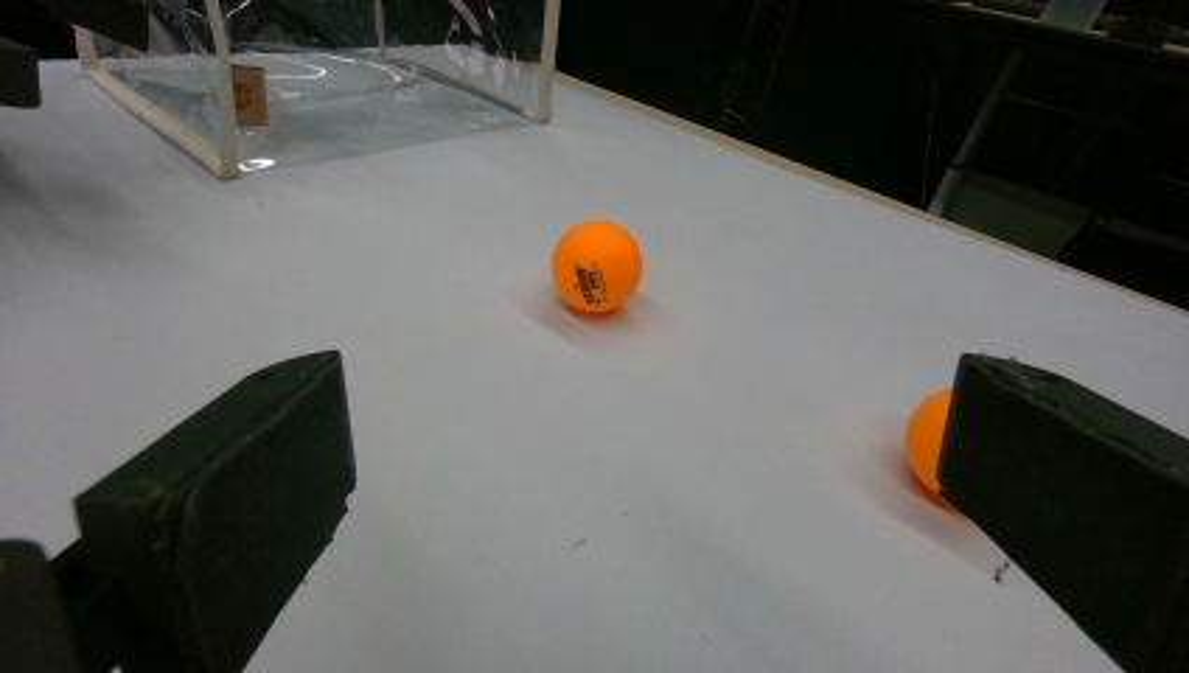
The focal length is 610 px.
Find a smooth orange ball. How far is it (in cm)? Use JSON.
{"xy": [595, 253], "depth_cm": 25.3}
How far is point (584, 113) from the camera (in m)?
0.529
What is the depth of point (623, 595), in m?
0.168
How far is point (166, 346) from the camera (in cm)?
22.0
